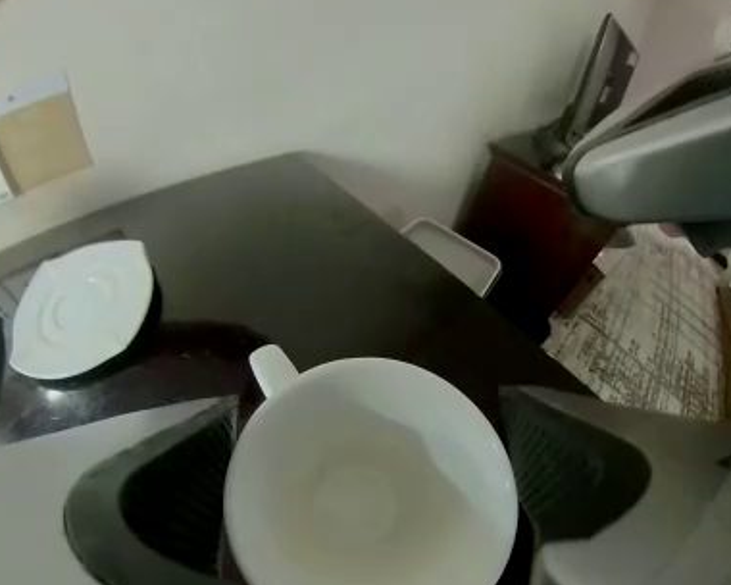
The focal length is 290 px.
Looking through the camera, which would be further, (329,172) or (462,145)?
(462,145)

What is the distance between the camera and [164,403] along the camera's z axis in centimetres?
17.3

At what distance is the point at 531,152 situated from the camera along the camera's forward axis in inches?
31.66

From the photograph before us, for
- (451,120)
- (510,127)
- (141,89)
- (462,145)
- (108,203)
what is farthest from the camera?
(510,127)

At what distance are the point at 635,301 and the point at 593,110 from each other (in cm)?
135.6

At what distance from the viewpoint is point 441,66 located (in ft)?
1.602

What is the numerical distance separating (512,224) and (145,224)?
0.984m

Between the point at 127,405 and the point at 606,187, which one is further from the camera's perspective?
the point at 127,405

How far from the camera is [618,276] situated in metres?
1.536

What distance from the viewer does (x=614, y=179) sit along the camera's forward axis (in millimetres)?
65

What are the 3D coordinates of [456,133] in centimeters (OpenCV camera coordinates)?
(24.6, -41.9, 68.2)

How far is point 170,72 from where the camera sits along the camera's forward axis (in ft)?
0.796

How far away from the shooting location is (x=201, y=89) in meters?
0.280

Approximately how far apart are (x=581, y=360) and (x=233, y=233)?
1449 millimetres

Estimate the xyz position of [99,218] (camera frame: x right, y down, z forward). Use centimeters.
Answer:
(-33.1, -8.1, 27.7)

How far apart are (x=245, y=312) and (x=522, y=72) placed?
1006 millimetres

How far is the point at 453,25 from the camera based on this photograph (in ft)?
1.397

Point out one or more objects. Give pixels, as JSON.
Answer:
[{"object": "white cup", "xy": [372, 497]}]
